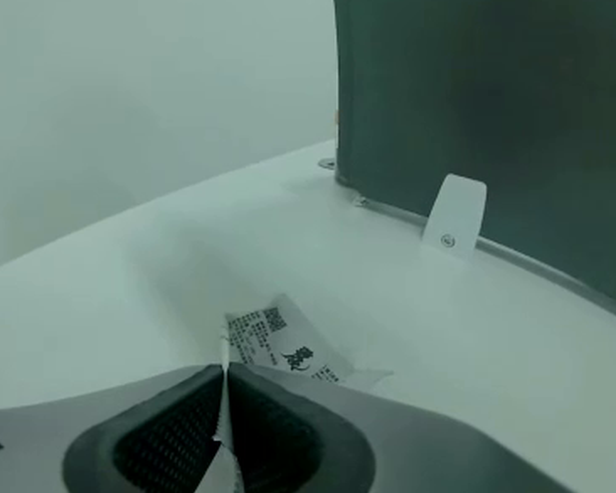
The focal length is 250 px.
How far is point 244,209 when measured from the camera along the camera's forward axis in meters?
0.27

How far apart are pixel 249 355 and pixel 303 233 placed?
0.13 metres

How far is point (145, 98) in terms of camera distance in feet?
0.92

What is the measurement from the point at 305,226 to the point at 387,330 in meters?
0.12

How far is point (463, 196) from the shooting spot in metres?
0.19

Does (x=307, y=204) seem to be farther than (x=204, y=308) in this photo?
Yes

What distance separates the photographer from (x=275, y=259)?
0.20 meters

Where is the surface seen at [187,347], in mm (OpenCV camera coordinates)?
(-64, 58, 125)

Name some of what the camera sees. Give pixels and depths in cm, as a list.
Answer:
- paper scrap [283, 339]: 14.1 cm

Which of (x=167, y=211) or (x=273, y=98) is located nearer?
(x=167, y=211)

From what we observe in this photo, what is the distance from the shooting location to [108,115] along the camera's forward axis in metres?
0.25

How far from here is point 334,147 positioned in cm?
49.9

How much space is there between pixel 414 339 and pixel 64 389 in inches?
7.90

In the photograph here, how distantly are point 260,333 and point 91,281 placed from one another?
151 mm

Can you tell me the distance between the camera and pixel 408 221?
244mm

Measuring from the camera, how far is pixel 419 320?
155mm

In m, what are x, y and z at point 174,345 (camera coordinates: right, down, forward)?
(-0.073, 0.058, 0.125)

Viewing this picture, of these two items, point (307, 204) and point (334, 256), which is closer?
point (334, 256)
